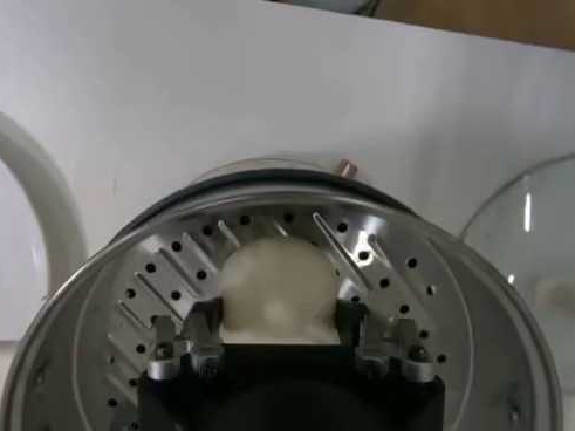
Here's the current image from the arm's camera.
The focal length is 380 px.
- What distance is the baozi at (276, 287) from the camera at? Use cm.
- Approximately 22.3 centimeters.
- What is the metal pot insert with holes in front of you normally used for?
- It is used for steaming food by letting steam rise through the holes.
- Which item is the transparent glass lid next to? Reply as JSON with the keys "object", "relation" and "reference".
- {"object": "glass lid", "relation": "next to", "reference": "metal steamer pot"}
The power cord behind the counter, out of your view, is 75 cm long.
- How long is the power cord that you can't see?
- 75 cm
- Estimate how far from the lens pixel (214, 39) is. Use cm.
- Approximately 35.1 centimeters.
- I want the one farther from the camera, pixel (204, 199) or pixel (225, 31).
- Pixel (225, 31).
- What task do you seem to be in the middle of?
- Handling a bun at a steamer
